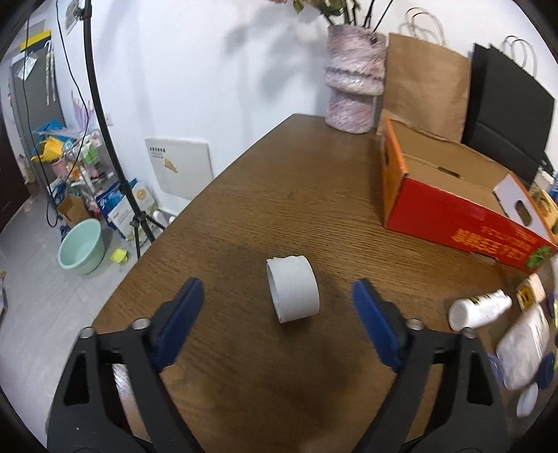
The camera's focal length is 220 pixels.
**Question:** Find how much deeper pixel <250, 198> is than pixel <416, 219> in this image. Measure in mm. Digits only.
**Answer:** 64

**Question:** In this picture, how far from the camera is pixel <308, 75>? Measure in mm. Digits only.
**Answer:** 456

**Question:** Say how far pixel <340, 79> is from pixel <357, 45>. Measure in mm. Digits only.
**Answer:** 83

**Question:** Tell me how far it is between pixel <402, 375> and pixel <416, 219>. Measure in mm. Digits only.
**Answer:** 187

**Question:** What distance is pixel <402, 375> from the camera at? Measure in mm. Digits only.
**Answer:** 44

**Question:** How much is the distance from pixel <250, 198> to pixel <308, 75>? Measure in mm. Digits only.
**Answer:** 416

